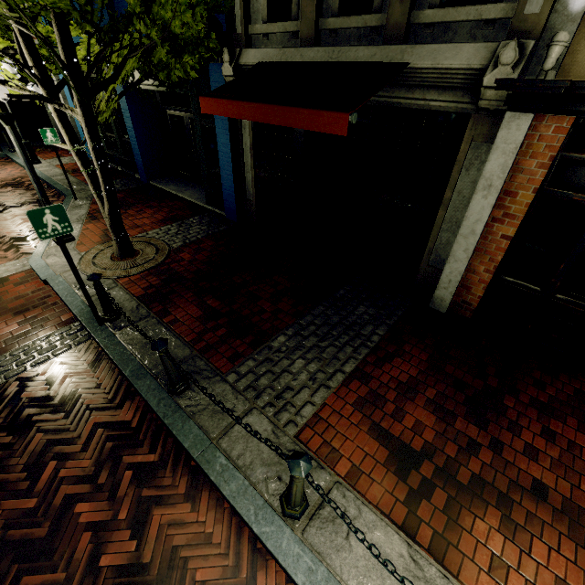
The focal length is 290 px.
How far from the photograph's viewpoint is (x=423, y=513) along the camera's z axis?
9.32 feet

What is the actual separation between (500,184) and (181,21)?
458 cm

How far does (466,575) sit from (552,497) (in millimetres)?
1306

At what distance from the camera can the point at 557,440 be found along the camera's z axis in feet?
11.4

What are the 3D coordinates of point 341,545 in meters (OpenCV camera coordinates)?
(0.44, 2.26, 2.61)

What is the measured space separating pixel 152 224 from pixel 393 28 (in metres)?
6.75

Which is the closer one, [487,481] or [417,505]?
[417,505]

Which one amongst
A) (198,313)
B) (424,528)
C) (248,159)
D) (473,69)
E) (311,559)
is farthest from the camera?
(248,159)

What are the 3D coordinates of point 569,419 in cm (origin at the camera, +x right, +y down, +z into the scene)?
(349, 160, 369)

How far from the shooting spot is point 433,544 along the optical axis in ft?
8.73

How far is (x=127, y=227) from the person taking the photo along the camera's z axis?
7758mm

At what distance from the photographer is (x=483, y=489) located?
3.03m

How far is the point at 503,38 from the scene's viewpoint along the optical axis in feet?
12.0

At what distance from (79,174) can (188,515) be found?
520 inches

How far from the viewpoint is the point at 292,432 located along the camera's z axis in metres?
3.42

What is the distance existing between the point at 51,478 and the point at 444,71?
6719 mm

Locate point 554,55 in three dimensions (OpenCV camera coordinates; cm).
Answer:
(287, -260, 321)

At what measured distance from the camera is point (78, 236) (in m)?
7.21

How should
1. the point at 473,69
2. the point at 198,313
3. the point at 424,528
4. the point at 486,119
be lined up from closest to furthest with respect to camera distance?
1. the point at 424,528
2. the point at 473,69
3. the point at 486,119
4. the point at 198,313

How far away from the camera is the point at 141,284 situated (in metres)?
5.71

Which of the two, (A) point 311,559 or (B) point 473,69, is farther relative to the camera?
(B) point 473,69

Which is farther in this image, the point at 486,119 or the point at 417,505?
the point at 486,119

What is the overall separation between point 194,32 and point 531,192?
4.82 meters
